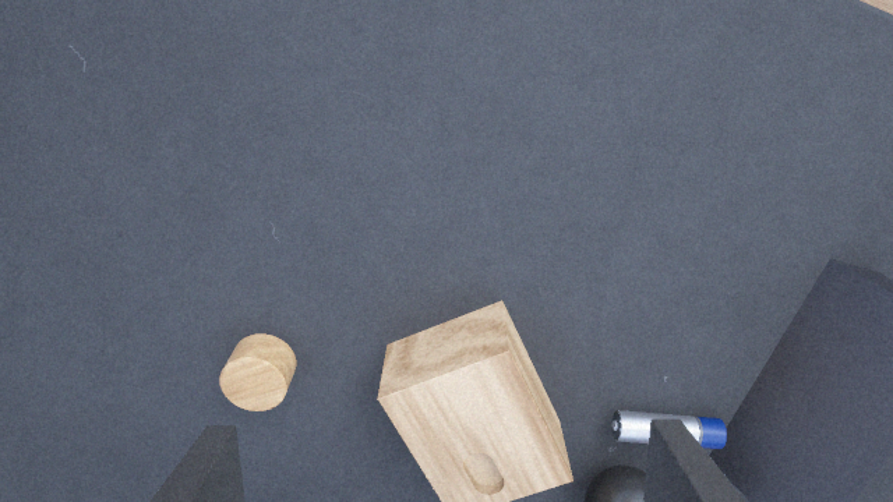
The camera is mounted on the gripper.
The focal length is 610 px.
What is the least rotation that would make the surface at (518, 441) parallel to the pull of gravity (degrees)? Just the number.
90

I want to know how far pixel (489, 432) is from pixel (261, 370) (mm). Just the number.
101

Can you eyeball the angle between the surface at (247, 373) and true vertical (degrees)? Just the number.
90

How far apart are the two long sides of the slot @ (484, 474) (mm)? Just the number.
13

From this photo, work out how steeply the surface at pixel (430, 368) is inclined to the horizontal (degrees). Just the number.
90

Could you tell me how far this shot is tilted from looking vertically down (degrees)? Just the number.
25

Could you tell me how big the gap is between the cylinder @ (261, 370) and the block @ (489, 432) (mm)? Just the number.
43

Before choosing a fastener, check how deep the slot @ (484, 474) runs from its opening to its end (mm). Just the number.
5

